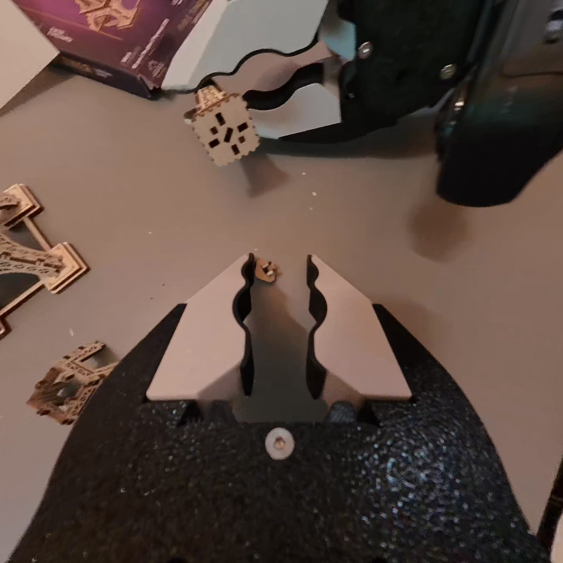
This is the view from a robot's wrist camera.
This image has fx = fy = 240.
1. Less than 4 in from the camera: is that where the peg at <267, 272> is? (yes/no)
No.
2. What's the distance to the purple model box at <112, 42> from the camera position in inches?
6.8
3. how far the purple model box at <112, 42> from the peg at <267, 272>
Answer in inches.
8.0
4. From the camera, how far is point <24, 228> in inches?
6.4
